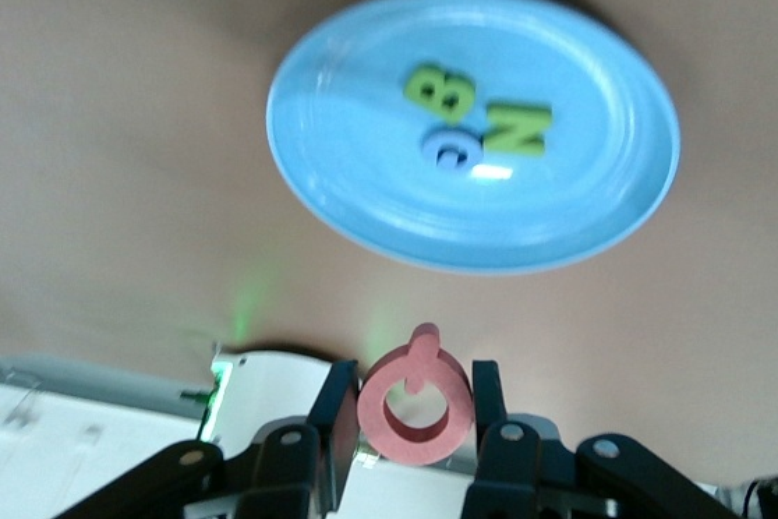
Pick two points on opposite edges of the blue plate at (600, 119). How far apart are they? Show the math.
Actual size ≈ 18.8 cm
Opposite edges: (267, 129), (678, 129)
Apparent size = 678 - 267 = 411 px
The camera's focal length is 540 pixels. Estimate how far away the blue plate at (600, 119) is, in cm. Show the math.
Distance from the camera = focal length × actual size / apparent size = 540 × 18.8 / 411 = 24.7 cm
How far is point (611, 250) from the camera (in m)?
0.351
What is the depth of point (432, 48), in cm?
23.3
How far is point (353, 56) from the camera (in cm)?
23.9
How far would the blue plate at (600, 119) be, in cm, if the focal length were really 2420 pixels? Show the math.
Distance from the camera = focal length × actual size / apparent size = 2420 × 18.8 / 411 = 110.7 cm
